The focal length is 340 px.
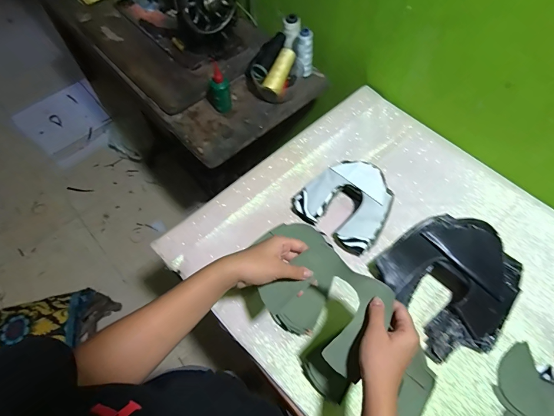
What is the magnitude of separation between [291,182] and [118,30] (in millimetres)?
679

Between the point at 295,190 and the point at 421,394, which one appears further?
the point at 295,190

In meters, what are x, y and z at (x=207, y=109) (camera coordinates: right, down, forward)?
(-0.167, -0.237, 0.813)

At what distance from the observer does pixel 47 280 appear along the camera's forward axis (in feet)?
4.501

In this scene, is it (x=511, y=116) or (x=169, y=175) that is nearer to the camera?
(x=511, y=116)

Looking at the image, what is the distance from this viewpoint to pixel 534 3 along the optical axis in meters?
0.480

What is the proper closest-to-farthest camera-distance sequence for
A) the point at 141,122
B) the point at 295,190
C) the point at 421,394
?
the point at 421,394 → the point at 295,190 → the point at 141,122

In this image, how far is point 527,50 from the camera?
20.48 inches

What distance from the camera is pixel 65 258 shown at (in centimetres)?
142.7

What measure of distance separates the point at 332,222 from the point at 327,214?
0.020m

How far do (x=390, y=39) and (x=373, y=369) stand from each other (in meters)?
0.640

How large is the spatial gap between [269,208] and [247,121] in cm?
25.2

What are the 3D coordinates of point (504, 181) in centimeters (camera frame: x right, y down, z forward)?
(45.1, -5.2, 67.1)

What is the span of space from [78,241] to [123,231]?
0.626ft

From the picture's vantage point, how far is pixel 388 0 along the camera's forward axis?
2.182 ft

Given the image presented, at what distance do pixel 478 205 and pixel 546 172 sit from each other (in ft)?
0.391

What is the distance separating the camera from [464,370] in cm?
52.2

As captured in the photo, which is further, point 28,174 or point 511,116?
point 28,174

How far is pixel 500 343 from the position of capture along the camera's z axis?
53.9 cm

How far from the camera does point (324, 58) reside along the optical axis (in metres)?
0.891

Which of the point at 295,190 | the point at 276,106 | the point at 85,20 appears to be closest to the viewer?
the point at 295,190

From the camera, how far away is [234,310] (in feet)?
1.896

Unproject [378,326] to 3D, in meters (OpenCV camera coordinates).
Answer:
(0.121, 0.140, 0.403)
